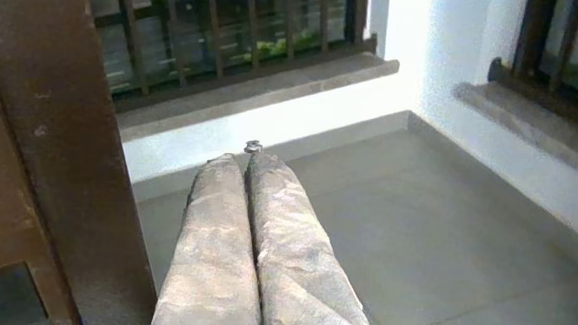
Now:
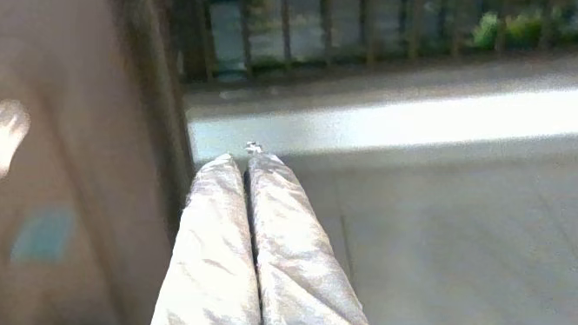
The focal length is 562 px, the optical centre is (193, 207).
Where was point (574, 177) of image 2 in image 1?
[317, 174]
